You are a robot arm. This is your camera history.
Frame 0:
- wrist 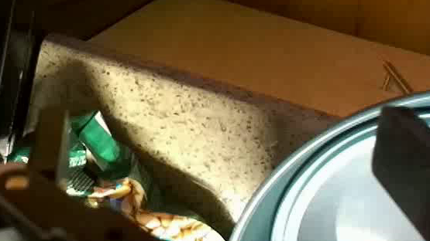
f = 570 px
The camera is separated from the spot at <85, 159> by 44 centimetres.
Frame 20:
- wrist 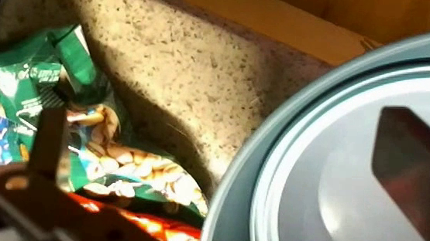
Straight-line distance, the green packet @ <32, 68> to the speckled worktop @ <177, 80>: 12 centimetres.
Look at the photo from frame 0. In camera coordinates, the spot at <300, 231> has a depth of 46 centimetres.
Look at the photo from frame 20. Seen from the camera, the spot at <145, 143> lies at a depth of 43 centimetres.
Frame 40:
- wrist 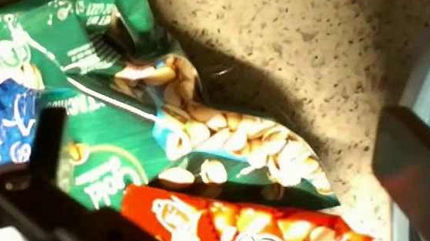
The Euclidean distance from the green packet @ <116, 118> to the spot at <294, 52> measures 11 centimetres.
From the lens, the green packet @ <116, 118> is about 28 centimetres away.
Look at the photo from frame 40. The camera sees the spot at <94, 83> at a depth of 26 centimetres.
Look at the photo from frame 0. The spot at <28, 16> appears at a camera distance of 43 centimetres.
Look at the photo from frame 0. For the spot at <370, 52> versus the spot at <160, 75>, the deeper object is the spot at <370, 52>.
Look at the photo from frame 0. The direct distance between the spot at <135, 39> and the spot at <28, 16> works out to 28 centimetres.
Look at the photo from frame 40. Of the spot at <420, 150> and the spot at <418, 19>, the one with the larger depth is the spot at <418, 19>.
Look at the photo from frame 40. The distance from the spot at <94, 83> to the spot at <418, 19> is 19 centimetres.
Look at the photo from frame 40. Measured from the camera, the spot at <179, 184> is 31 centimetres away.
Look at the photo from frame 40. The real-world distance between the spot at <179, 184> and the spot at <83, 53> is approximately 10 centimetres.
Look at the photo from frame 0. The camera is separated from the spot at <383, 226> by 47 centimetres.
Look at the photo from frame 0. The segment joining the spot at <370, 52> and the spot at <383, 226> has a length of 67 centimetres.
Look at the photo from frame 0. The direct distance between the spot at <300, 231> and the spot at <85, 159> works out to 17 centimetres.
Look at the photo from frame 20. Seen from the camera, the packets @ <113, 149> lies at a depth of 39 centimetres.
